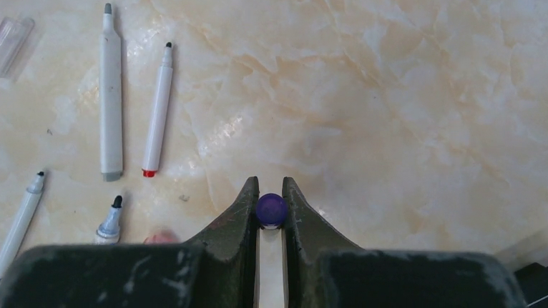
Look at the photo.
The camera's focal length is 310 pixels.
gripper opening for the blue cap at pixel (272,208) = 10 millimetres
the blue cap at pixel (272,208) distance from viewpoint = 104 millimetres
